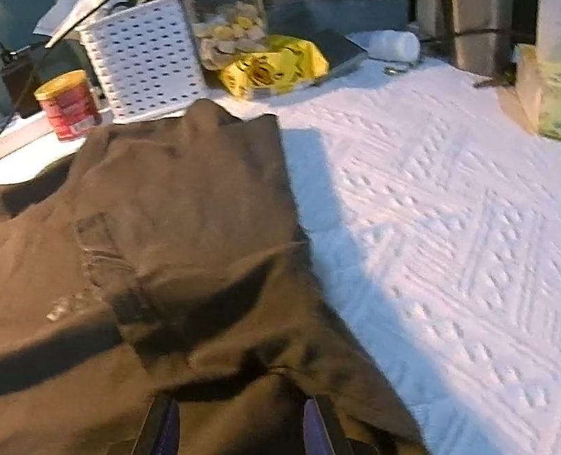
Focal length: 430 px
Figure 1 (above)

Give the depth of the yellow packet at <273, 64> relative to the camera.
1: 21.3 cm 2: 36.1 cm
2
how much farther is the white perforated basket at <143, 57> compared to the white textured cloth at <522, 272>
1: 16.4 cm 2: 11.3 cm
1
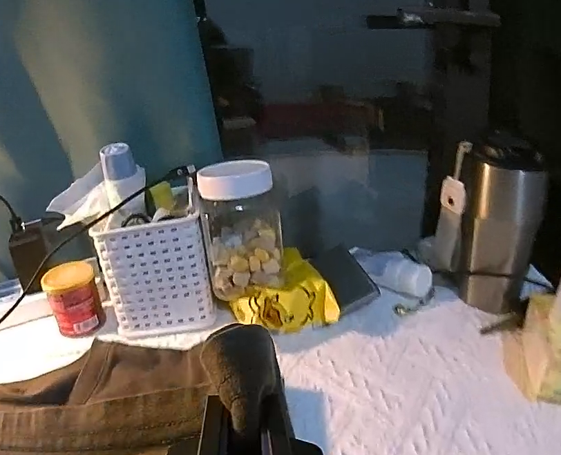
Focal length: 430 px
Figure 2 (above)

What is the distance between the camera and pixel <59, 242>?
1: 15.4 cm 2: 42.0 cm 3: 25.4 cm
2
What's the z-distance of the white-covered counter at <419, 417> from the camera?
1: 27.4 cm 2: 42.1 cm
1
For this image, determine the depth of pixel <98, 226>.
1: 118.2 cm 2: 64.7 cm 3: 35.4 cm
3
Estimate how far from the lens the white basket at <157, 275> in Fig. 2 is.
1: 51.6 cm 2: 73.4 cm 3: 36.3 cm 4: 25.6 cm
3
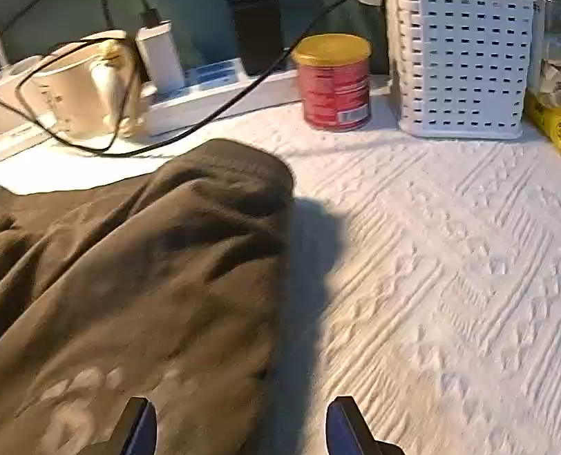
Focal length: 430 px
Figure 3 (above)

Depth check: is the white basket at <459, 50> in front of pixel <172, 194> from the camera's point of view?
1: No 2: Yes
1
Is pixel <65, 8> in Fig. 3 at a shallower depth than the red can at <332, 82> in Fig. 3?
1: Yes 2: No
2
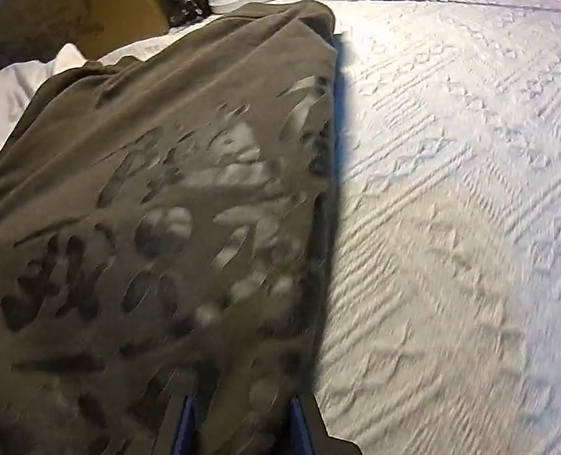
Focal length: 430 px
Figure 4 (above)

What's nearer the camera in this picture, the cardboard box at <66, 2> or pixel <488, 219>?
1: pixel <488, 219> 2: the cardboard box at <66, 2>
1
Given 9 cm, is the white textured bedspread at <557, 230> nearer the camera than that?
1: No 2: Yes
1
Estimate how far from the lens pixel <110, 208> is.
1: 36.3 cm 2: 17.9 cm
2
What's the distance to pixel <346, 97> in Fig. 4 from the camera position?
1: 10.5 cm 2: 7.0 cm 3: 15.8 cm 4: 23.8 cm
4
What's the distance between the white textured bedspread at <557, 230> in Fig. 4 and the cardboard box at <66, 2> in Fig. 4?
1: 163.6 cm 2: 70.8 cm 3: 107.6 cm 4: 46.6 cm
4
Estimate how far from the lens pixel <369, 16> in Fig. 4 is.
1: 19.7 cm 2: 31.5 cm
2
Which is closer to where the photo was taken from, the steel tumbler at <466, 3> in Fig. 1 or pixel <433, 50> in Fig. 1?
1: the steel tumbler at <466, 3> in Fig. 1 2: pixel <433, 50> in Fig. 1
1
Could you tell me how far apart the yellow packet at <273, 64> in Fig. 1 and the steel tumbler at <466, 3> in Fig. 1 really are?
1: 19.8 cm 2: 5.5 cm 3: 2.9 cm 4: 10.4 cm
1
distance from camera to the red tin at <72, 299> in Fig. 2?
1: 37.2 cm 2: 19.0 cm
1
